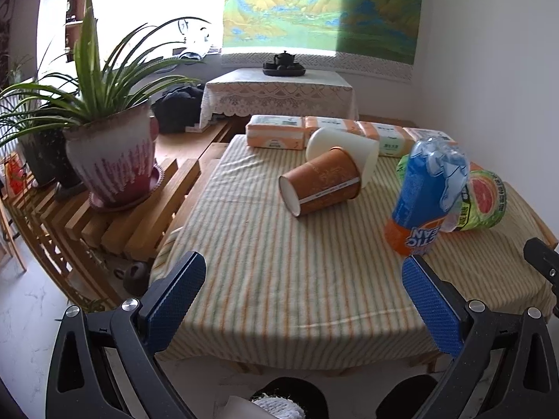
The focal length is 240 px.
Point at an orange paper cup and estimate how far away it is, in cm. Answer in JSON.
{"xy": [327, 180], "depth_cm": 28.0}
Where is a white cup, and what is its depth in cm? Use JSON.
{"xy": [362, 149], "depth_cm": 32.9}
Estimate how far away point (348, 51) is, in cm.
156.0
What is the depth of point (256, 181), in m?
0.358
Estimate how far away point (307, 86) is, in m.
1.050
